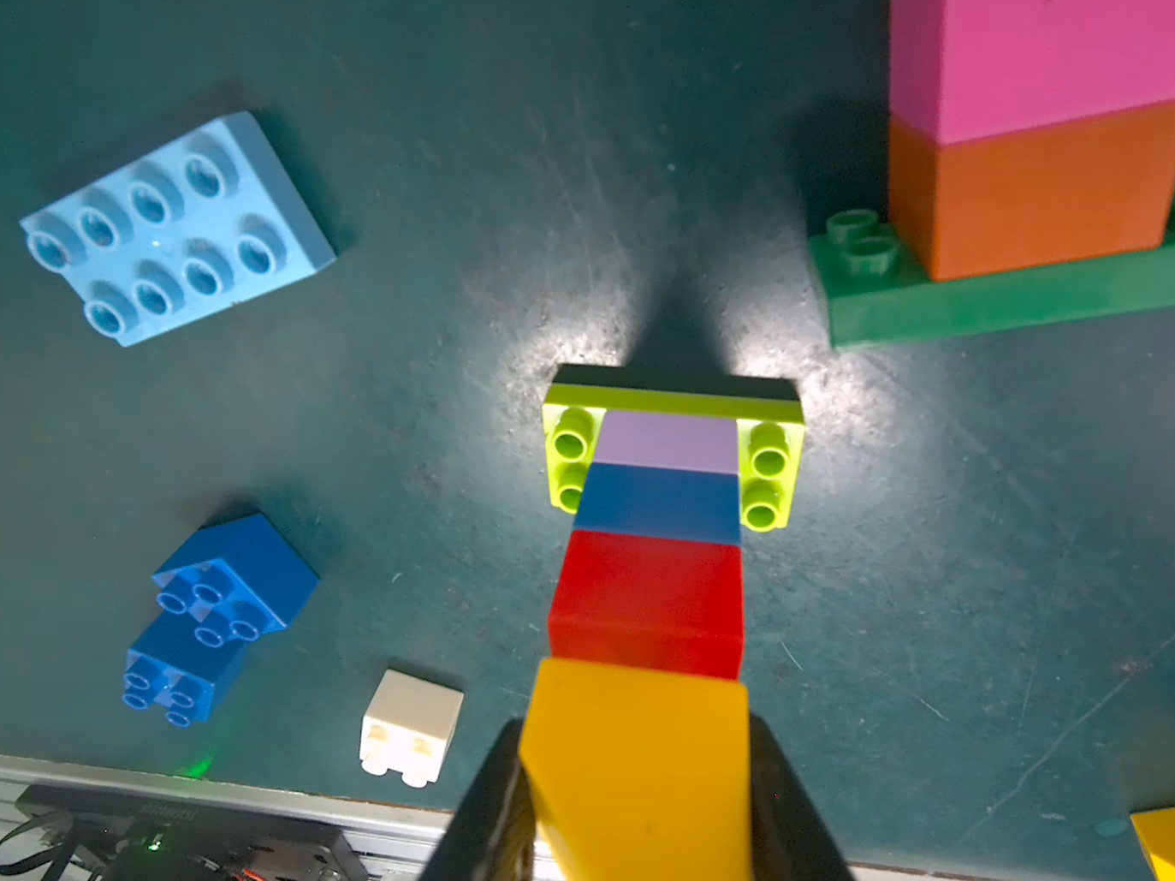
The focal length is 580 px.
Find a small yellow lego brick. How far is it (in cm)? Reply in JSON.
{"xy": [632, 741], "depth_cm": 8.2}
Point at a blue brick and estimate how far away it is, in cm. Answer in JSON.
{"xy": [192, 230], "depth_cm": 11.3}
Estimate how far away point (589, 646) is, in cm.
9.0
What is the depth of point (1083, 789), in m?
0.200
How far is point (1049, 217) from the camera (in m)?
0.074
